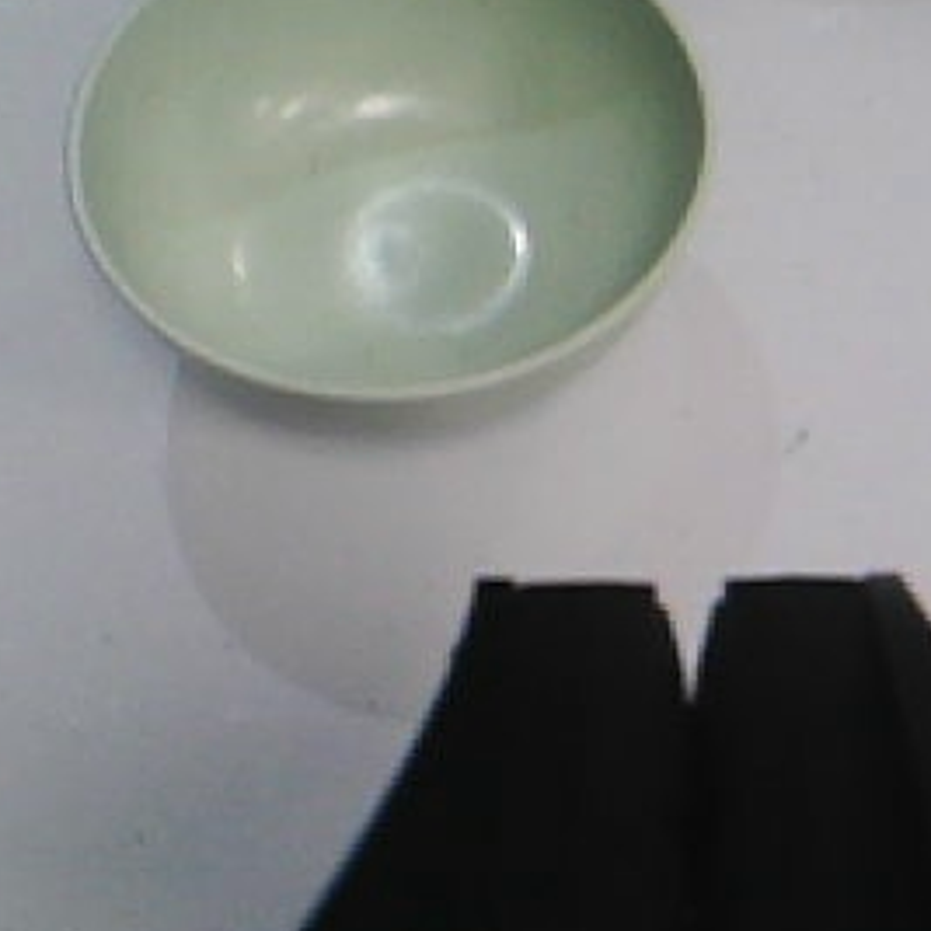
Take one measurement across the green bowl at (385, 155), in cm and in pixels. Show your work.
Real span ≈ 13.3 cm
Edges: (67, 151), (702, 151)
Span in pixels = 702 - 67 = 635 px
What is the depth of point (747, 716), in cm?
9.8
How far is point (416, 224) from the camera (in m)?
0.420
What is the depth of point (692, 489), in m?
0.383
